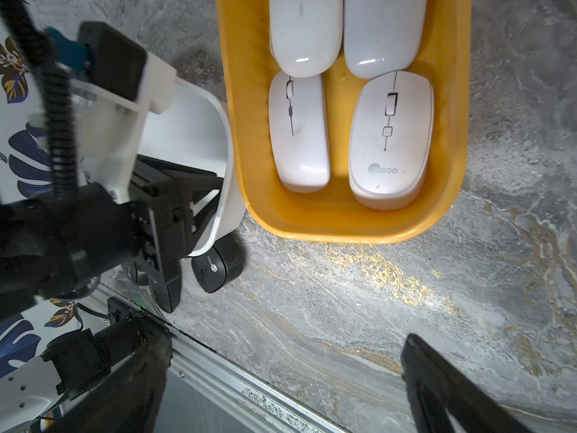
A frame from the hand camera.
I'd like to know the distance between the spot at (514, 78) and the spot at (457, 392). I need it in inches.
7.9
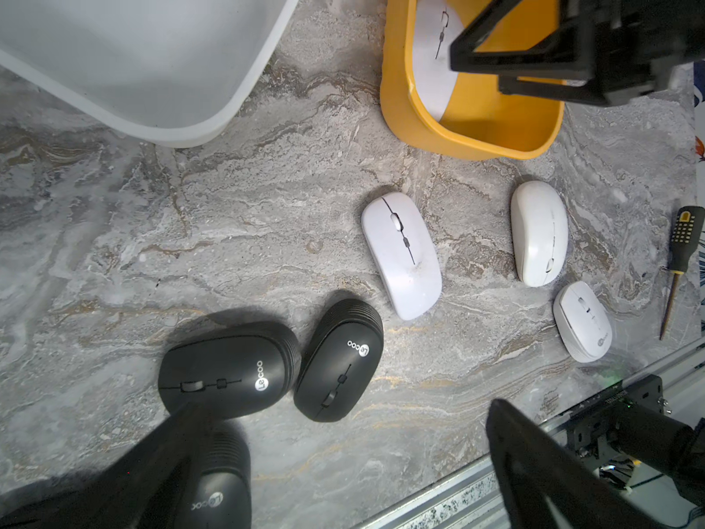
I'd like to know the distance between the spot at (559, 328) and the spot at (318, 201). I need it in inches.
12.9
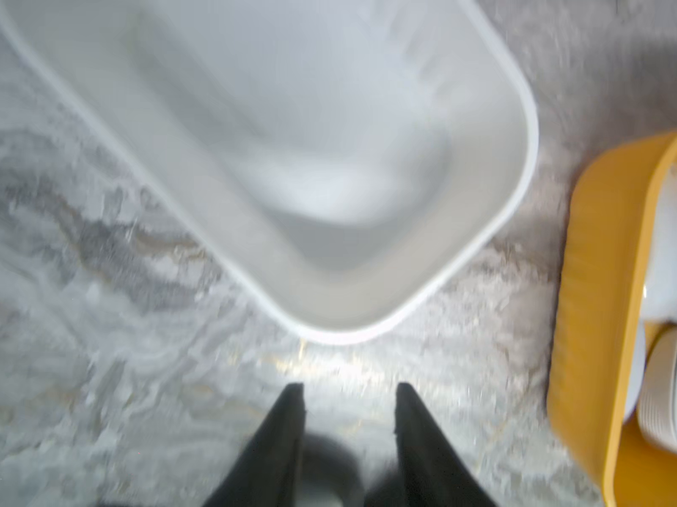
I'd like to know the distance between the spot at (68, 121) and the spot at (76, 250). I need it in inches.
3.1
